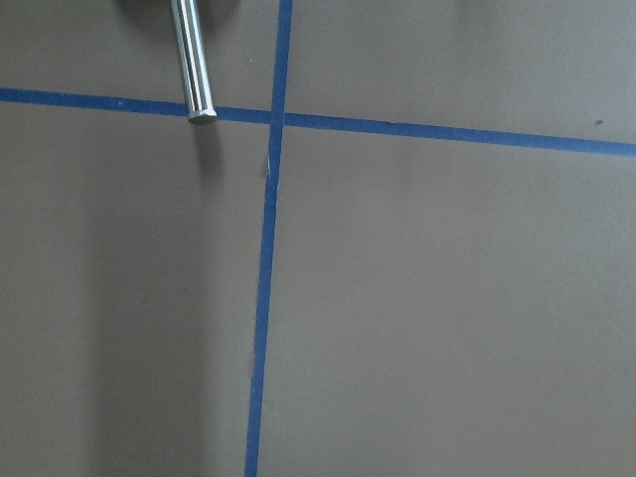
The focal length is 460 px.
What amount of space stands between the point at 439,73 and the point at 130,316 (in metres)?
0.309

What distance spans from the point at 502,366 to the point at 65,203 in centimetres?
37.1

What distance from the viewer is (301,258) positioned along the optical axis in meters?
0.365

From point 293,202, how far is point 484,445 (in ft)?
0.842

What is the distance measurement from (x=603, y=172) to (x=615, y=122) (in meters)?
0.041

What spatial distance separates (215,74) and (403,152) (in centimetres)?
15.8

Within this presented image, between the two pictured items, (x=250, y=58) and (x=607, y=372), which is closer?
(x=250, y=58)

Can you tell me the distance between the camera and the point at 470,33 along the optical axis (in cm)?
36.2

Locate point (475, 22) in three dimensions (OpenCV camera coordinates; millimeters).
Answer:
(123, -169, 362)

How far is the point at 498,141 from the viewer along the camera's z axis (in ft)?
1.208

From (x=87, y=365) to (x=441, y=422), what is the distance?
0.288 meters

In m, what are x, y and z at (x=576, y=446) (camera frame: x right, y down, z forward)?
(0.218, 0.178, 0.387)

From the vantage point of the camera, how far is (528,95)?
1.206 ft

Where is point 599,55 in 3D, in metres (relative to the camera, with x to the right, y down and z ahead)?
(0.226, -0.147, 0.369)

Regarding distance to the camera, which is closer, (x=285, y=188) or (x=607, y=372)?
(x=285, y=188)

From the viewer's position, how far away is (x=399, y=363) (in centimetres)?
37.4

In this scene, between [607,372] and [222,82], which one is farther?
[607,372]

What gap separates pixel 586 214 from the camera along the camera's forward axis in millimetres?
376

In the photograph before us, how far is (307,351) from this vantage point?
0.369 m

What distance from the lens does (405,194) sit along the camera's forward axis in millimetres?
366

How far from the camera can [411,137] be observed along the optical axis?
36.4cm
